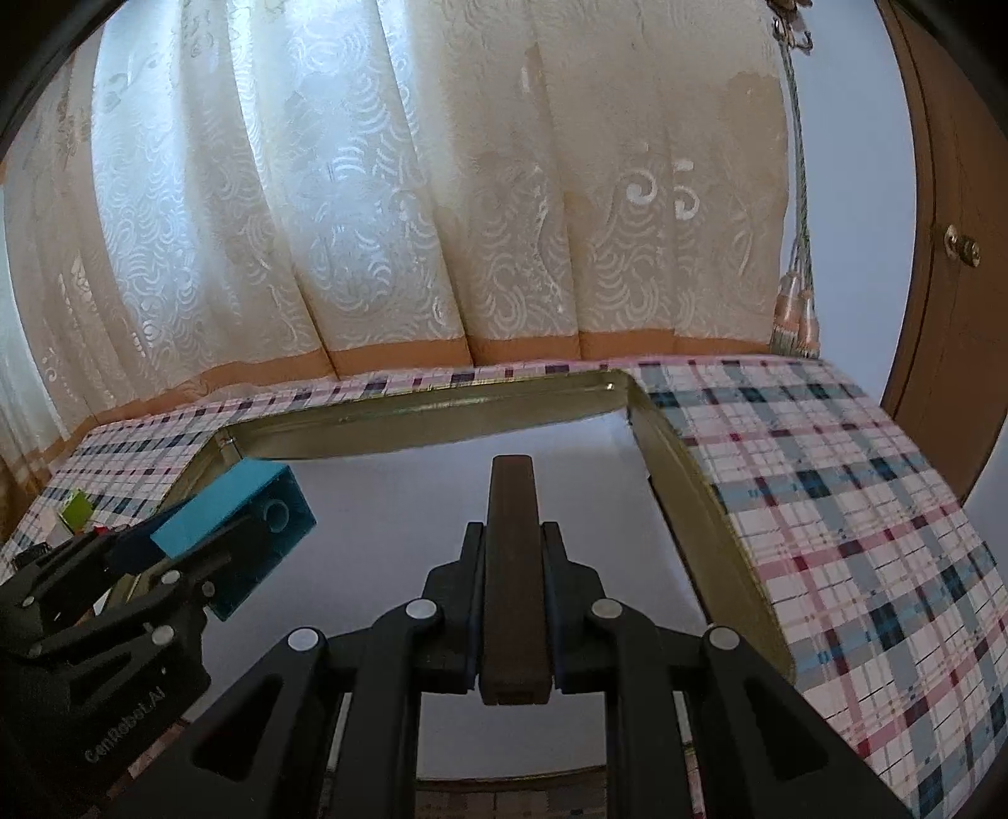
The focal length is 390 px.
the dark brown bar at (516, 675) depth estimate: 6.9 cm
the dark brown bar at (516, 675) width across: 1.5 cm
